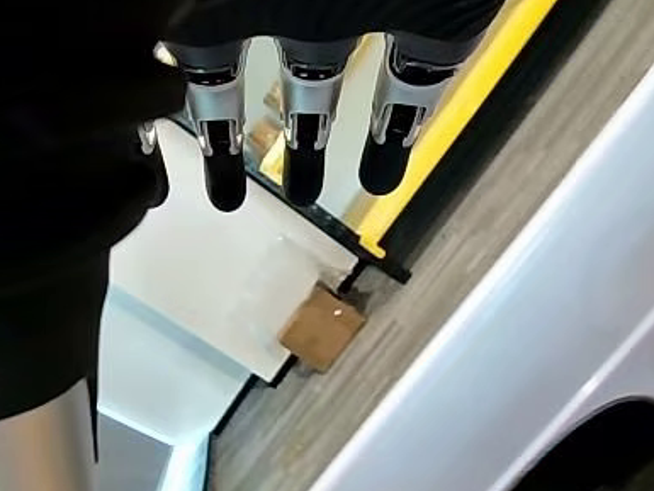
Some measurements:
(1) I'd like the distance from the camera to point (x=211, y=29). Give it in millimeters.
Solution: 84 millimeters
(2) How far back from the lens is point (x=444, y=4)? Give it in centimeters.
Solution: 8.6 centimeters
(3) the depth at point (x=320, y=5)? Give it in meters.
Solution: 0.080 meters
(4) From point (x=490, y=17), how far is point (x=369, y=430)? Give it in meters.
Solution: 0.218 meters
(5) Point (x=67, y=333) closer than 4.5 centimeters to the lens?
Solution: No
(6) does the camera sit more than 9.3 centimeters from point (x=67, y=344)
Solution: No
